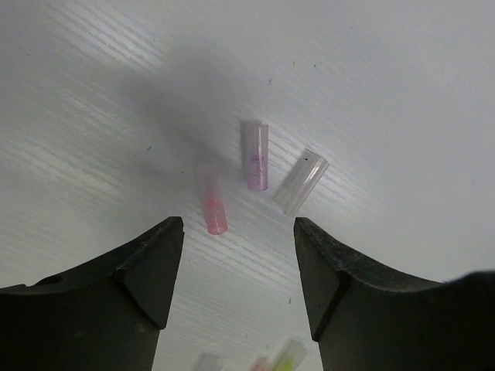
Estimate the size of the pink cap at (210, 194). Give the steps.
Real size ≈ 4.2 cm
Endpoints: (206, 165), (217, 234)
Size in the image = √((217 − 206)² + (234 − 165)²) = 70 px
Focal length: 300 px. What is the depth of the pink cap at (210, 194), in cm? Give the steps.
Depth = focal length × real size / size in the image = 300 × 4.2 / 70 = 18.0 cm
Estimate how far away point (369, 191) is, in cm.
21.0
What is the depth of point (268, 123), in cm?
17.8
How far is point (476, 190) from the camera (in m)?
0.235
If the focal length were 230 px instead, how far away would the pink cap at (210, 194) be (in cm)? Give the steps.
Depth = focal length × real size / size in the image = 230 × 4.2 / 70 = 13.8 cm
